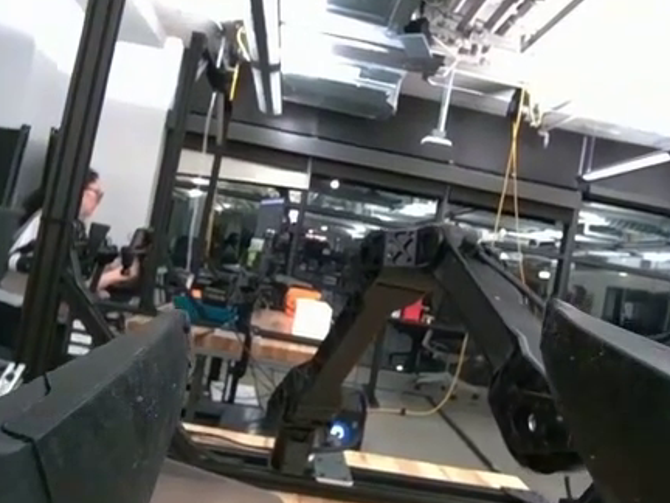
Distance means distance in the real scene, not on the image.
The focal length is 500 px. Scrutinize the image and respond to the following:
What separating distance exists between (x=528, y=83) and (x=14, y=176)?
12.528 ft

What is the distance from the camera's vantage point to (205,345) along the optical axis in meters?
1.649

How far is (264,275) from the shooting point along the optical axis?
1.836m

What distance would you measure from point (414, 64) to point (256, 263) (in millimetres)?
2317

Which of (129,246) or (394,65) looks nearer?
(129,246)

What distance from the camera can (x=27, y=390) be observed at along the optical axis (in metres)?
0.069

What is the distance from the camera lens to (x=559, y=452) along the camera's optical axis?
0.943 feet

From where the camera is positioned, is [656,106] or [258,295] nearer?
[258,295]

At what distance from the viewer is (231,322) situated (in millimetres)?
1737

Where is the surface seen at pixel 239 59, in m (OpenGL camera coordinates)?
(-0.679, 1.362, -3.557)

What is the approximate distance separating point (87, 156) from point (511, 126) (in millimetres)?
4445

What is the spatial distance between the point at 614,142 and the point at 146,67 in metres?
4.071

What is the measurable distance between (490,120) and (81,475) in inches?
191.75

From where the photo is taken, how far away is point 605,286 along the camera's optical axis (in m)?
4.789

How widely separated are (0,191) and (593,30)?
4.050 m

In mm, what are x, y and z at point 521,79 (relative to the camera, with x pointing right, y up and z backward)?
(1432, 1315, -3861)

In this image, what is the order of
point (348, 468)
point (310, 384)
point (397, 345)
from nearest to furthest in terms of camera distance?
point (310, 384) < point (348, 468) < point (397, 345)

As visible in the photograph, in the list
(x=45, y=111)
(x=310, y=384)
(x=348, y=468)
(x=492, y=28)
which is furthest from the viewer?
(x=45, y=111)

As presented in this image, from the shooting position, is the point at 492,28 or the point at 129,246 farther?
the point at 492,28

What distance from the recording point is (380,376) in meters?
4.201

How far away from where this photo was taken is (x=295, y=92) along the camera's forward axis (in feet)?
13.422

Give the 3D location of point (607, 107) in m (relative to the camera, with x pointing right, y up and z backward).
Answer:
(2.189, 1.155, -4.050)

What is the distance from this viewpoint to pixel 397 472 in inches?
29.77
